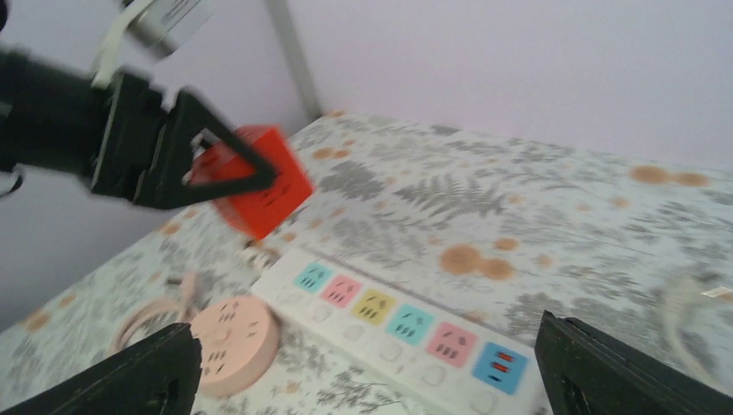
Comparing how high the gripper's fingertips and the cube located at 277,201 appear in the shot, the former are lower.
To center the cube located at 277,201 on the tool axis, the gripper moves 7.2 centimeters left and 3.6 centimeters down.
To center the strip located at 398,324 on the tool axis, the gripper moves 2.0 centimeters right and 16.9 centimeters down.
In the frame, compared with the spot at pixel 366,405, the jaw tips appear higher.
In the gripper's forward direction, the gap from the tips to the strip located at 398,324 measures 19.2 centimeters.
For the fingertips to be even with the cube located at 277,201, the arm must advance 16.9 centimeters.
